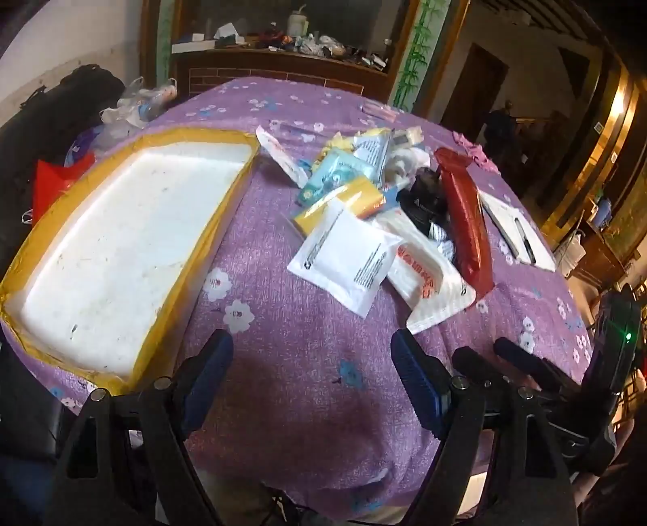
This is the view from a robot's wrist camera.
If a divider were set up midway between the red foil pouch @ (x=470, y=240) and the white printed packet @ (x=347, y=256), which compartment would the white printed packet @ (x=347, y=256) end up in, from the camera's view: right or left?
left
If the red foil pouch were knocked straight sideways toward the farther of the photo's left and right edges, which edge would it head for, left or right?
left
